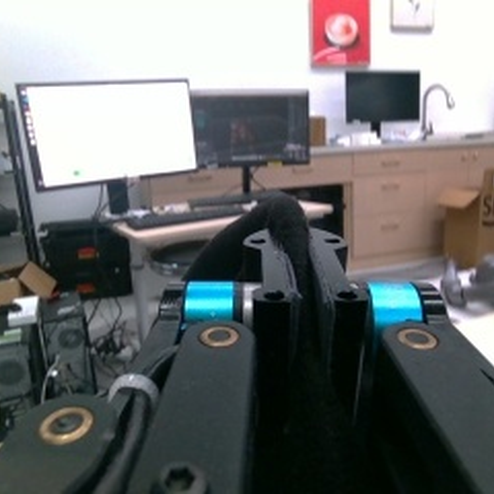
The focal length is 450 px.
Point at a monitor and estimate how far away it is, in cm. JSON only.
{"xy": [108, 128], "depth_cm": 163.6}
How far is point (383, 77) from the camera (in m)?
3.260
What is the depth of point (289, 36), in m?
3.217
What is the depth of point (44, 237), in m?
2.676
